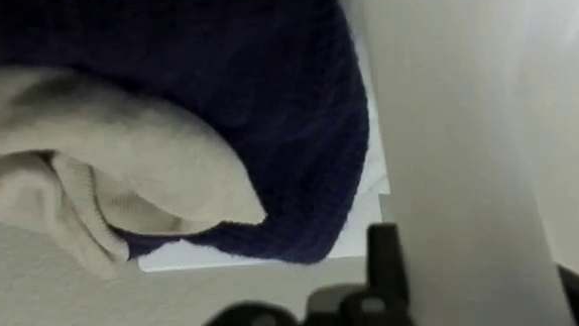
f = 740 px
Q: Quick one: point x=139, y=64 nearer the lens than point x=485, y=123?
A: No
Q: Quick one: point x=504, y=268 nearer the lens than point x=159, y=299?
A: Yes
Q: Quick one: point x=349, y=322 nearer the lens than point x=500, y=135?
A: Yes
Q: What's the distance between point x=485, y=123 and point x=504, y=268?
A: Around 2.9 cm
